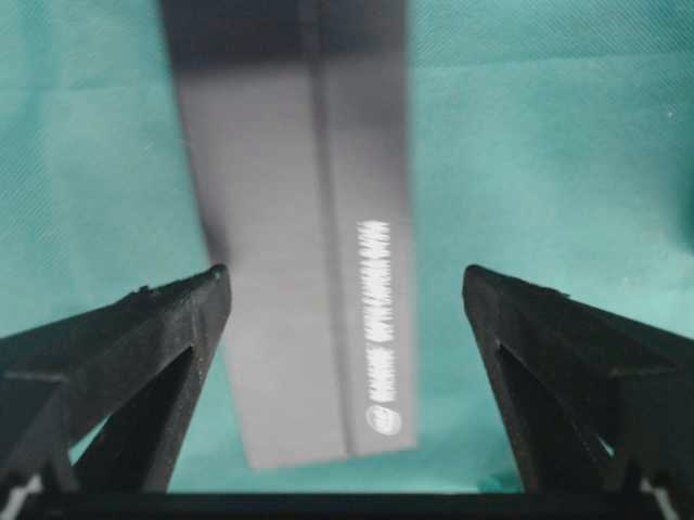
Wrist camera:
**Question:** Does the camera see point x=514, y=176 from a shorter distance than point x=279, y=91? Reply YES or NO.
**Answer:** NO

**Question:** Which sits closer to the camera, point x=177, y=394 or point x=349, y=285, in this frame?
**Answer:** point x=177, y=394

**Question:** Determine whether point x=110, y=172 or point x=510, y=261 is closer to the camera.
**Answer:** point x=110, y=172

